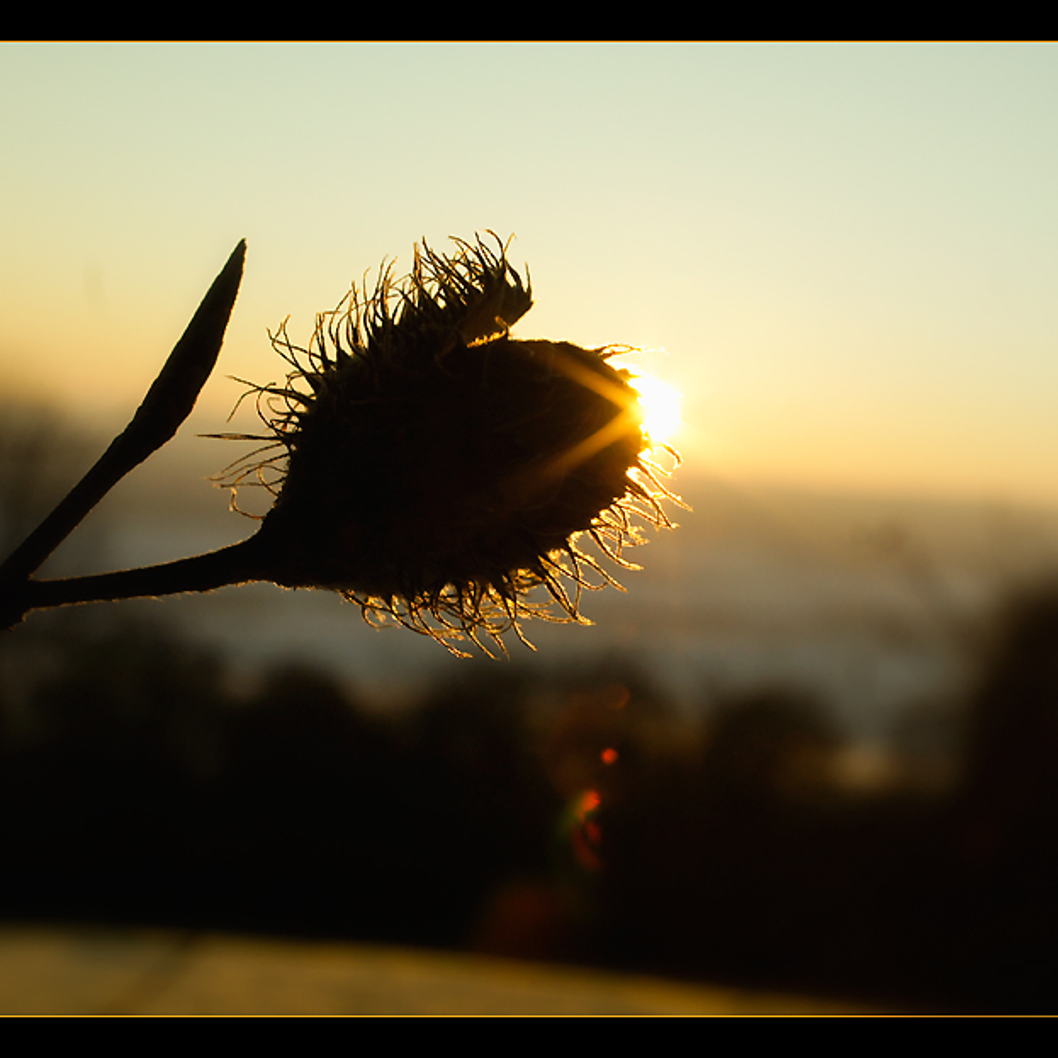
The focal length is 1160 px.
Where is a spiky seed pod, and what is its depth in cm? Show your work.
Pixel: (449, 454)
Opposite edges: (262, 406), (663, 512)
Apparent size = sqrt((663 - 262)**2 + (512 - 406)**2) = 415 px
Real size ~ 2.6 cm
Distance from the camera = focal length * real size / apparent size = 1160 * 2.6 / 415 = 7.3 cm
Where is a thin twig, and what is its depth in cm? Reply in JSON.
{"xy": [21, 562], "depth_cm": 5.8}
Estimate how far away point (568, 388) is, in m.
0.072
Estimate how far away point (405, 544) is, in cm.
7.1
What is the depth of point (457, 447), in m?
0.071
